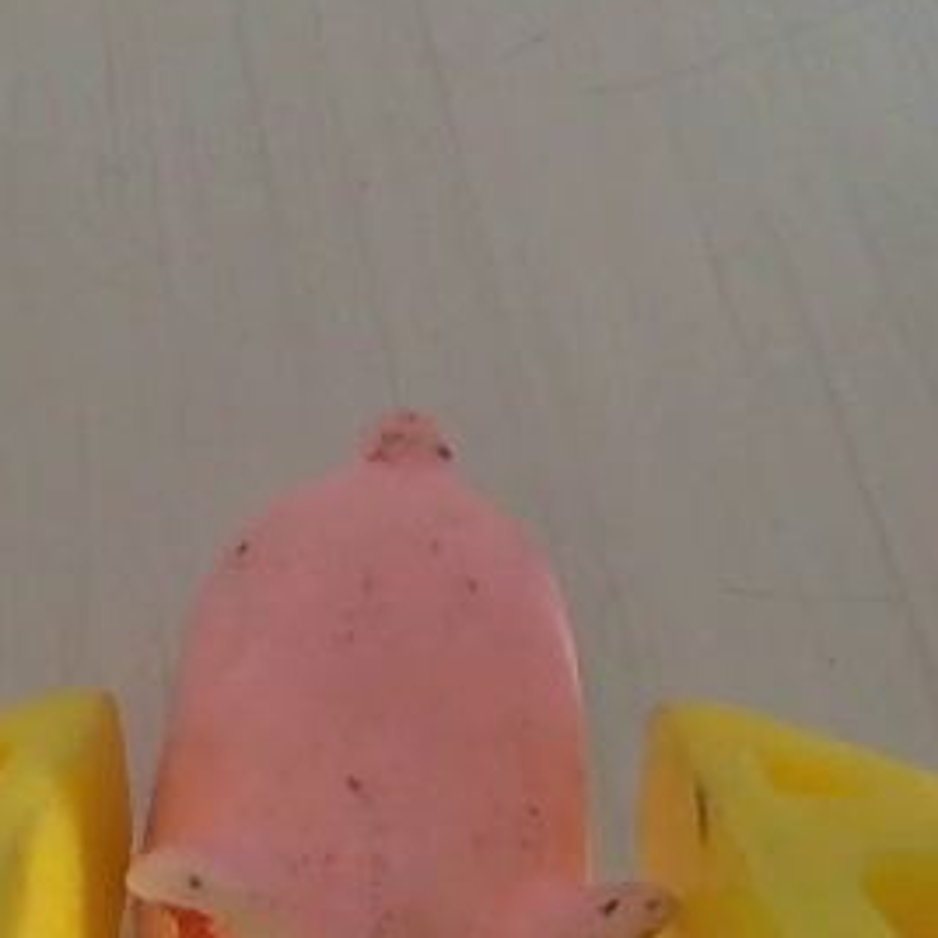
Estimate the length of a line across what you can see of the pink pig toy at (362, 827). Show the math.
Actual span ≈ 2.8 cm
Endpoints: (137, 910), (581, 748)
Span in the image = √((581 - 137)² + (910 - 748)²) = 473 px
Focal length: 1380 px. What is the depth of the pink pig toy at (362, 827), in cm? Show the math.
Depth = focal length × actual span / span in the image = 1380 × 2.8 / 473 = 8.2 cm
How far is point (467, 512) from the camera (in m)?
0.092
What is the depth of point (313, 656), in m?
0.083
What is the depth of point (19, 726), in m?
0.084
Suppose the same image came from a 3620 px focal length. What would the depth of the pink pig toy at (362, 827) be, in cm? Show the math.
Depth = focal length × actual span / span in the image = 3620 × 2.8 / 473 = 21.4 cm
